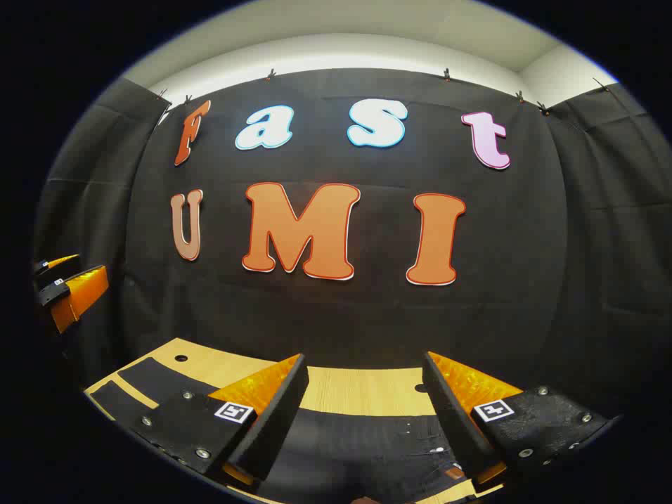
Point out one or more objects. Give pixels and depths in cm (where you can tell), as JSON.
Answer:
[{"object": "jeans", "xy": [360, 449]}, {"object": "table", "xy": [367, 389], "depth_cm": 54.3}]

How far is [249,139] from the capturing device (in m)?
0.632

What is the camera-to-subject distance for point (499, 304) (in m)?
0.591

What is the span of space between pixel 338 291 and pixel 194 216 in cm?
57.8

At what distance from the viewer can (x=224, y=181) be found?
2.134ft

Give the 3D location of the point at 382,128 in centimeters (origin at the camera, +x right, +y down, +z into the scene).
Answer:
(13.0, -42.5, 58.3)

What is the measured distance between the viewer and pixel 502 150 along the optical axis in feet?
1.770

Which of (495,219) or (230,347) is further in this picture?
(230,347)

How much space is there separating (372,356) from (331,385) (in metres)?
0.180

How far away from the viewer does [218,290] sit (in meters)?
0.701

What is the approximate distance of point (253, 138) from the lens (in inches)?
24.85

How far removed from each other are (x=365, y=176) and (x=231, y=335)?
0.759 meters

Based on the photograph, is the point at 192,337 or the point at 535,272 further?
the point at 192,337

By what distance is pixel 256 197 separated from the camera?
0.635 meters

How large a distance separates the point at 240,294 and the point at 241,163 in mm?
479

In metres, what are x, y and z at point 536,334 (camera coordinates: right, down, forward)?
(0.776, 0.367, 0.566)

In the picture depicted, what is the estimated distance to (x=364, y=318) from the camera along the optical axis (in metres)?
0.651
